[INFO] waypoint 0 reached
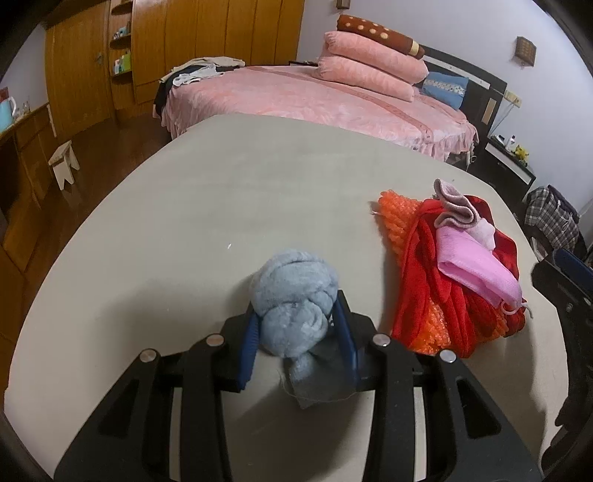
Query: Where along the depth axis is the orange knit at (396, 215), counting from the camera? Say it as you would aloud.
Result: Seven inches.
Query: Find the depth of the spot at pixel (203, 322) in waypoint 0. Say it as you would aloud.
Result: Five inches.
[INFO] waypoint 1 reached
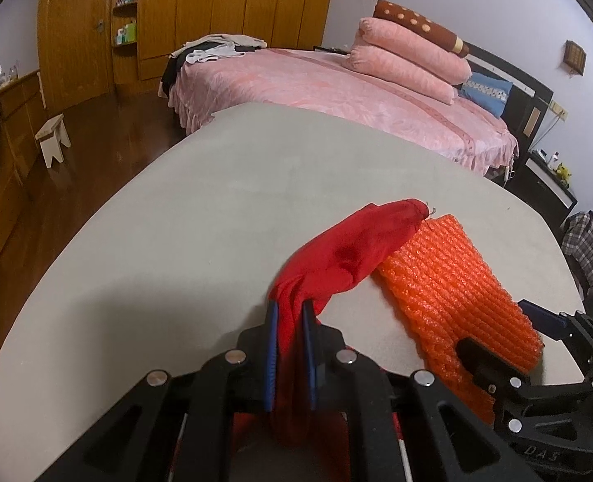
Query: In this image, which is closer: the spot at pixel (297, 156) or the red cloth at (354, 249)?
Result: The red cloth at (354, 249).
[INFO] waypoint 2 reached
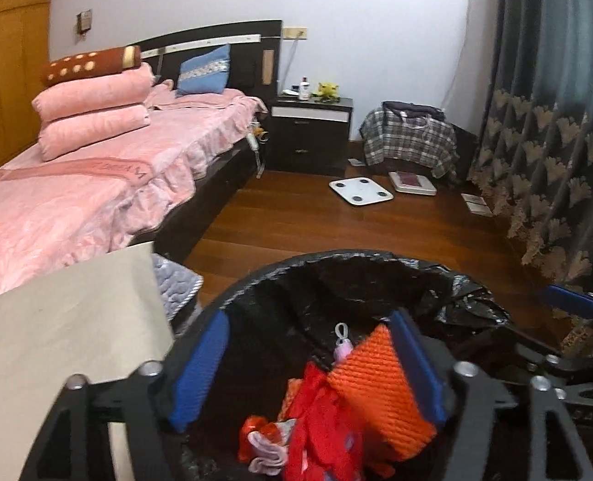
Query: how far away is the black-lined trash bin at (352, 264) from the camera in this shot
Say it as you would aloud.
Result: Thirteen inches.
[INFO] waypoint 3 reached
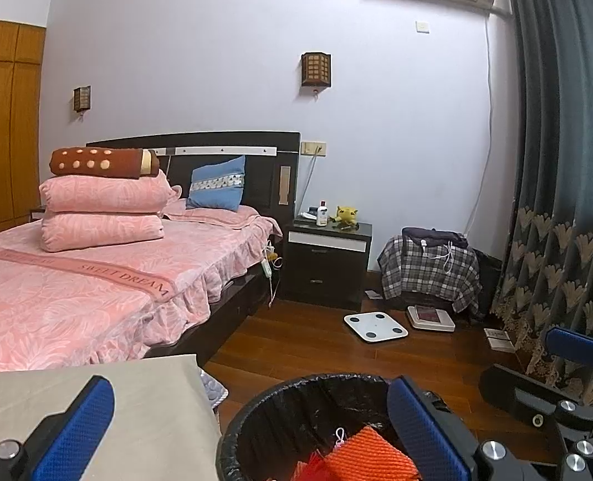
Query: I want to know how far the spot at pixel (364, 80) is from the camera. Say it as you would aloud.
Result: Eighty-three inches.
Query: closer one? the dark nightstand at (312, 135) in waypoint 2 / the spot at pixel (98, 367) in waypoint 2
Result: The spot at pixel (98, 367) in waypoint 2.
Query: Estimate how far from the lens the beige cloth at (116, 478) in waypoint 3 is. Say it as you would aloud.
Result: Eleven inches.
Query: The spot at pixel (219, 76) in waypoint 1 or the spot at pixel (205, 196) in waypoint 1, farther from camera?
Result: The spot at pixel (219, 76) in waypoint 1.
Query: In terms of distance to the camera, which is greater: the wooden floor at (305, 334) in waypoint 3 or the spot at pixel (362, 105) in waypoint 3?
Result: The spot at pixel (362, 105) in waypoint 3.
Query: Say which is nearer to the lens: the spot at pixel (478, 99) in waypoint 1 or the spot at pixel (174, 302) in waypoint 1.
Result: The spot at pixel (174, 302) in waypoint 1.
